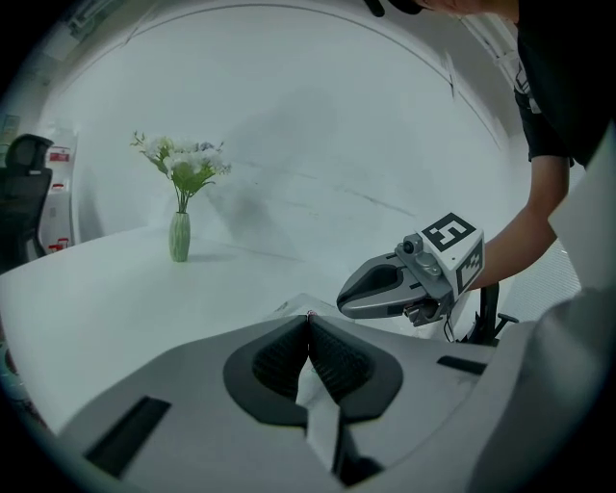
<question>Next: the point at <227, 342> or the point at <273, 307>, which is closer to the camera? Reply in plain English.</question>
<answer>Measured from the camera, the closer of the point at <227, 342> and the point at <273, 307> is the point at <227, 342>.</answer>
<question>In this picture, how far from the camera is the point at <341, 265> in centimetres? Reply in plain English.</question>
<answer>Relative to the camera, the point at <341, 265> sits at a depth of 61.1 centimeters.</answer>
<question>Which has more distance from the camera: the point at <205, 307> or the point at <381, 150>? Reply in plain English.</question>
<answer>Given the point at <381, 150> and the point at <205, 307>, the farther one from the lens is the point at <381, 150>.</answer>
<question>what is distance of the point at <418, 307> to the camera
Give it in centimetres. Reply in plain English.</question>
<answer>The point at <418, 307> is at a depth of 14.4 centimeters.</answer>
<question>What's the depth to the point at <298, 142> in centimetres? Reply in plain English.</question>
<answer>The camera sees the point at <298, 142> at a depth of 47.3 centimeters.</answer>
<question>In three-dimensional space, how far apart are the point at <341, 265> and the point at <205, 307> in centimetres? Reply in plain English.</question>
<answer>The segment joining the point at <341, 265> and the point at <205, 307> has a length of 51.2 centimeters.</answer>
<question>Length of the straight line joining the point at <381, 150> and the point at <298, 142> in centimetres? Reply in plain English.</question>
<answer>The point at <381, 150> and the point at <298, 142> are 35.5 centimeters apart.</answer>
